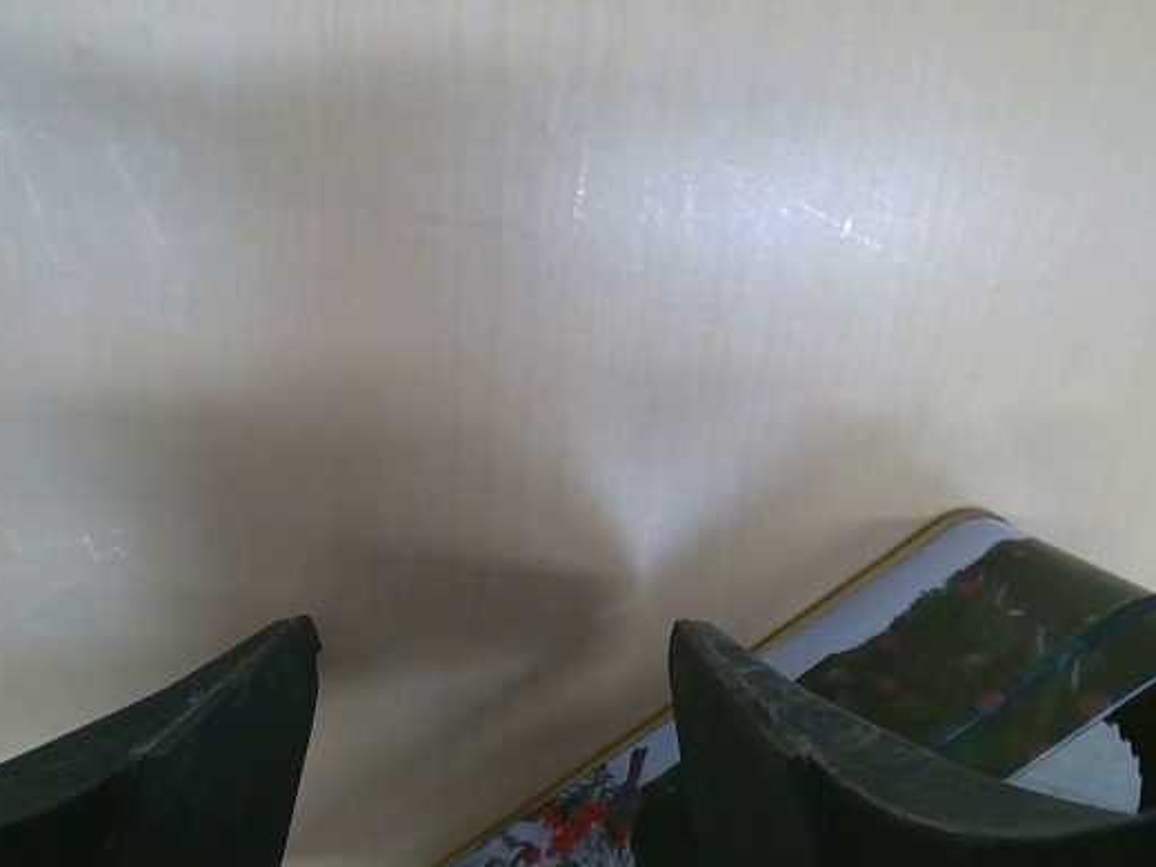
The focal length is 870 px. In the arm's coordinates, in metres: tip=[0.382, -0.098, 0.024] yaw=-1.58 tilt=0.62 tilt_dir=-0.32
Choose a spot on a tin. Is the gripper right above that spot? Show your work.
Tin: pixel (977, 641)
Going straight down, the gripper lands at: (485, 620)
Offset right in the picture ≈ 0.073 m
Offset up in the picture ≈ 0.004 m
Picture right, in the arm's axes = (cos(yaw), sin(yaw)) = (cos(-1.58), sin(-1.58)) = (-0.009, -1.000)
Picture up, in the arm's axes = (-sin(yaw), cos(yaw)) = (1.000, -0.009)
Move = offset right × picture right + offset up × picture up = 0.073 × (-0.009, -1.000) + 0.004 × (1.000, -0.009) = (0.003, -0.073) m
Target = tip + move = (0.382, -0.098) + (0.003, -0.073) = (0.385, -0.171) m
Distance to move = √(0.003² + (-0.073)²) = 0.073 m
Lined up (within 0.02 m)? 0.073 ≥ 0.02, so no
